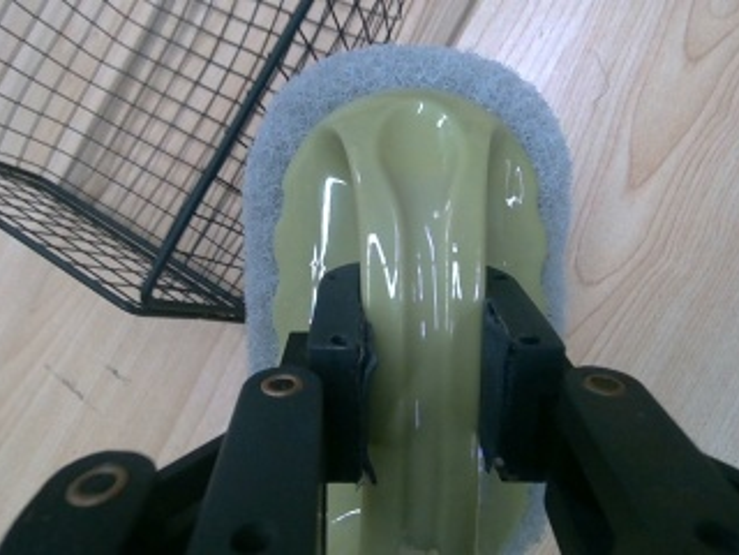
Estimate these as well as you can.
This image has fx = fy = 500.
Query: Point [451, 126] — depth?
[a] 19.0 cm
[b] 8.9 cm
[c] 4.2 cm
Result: [b] 8.9 cm
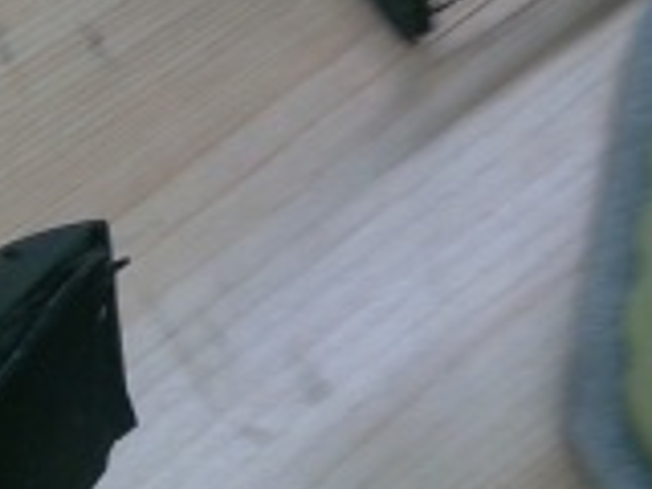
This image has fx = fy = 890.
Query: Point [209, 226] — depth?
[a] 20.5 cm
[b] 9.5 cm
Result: [a] 20.5 cm
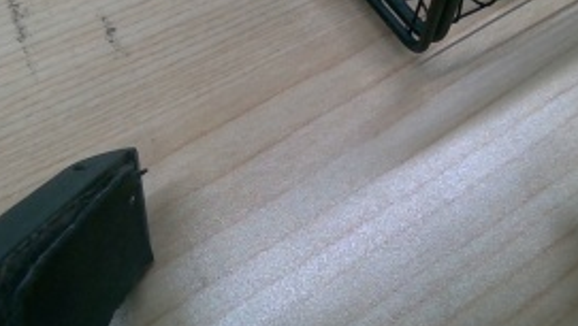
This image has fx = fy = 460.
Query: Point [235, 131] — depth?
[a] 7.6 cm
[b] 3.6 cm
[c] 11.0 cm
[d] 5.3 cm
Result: [c] 11.0 cm
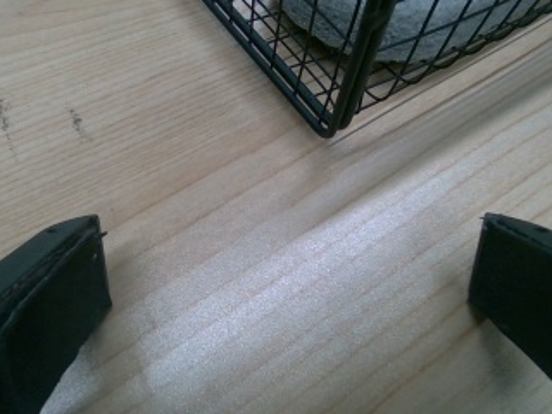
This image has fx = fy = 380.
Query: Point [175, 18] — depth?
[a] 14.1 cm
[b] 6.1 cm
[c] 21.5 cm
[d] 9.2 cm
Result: [a] 14.1 cm
